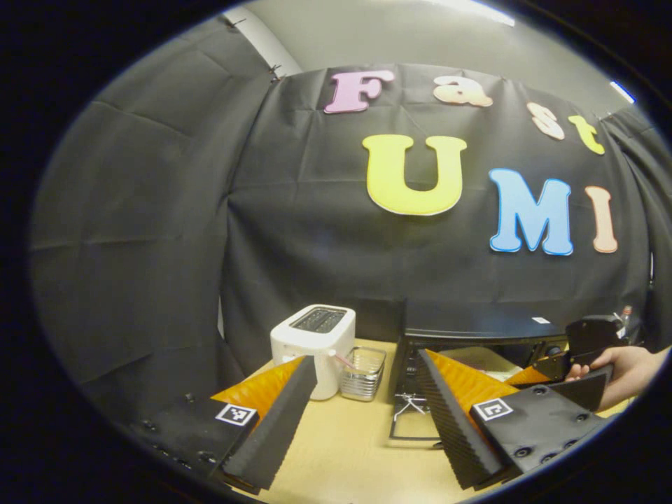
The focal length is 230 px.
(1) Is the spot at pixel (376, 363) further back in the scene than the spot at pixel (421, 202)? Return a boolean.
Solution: false
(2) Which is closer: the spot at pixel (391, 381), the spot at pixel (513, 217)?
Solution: spot at pixel (391, 381)
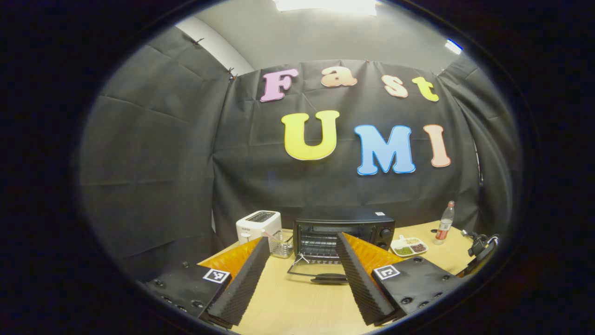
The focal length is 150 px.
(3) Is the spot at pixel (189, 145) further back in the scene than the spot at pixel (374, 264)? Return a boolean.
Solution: true
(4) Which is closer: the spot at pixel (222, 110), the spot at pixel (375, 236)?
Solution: spot at pixel (375, 236)
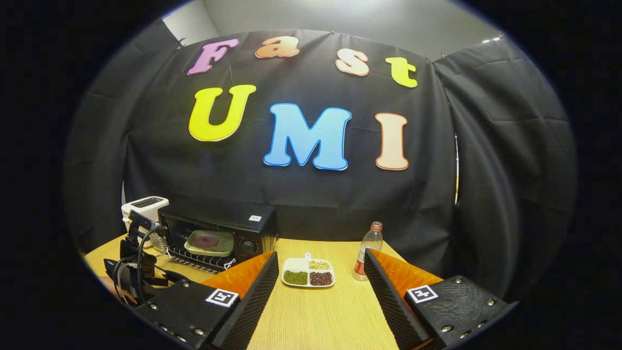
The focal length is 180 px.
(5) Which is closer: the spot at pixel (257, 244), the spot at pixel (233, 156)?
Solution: spot at pixel (257, 244)
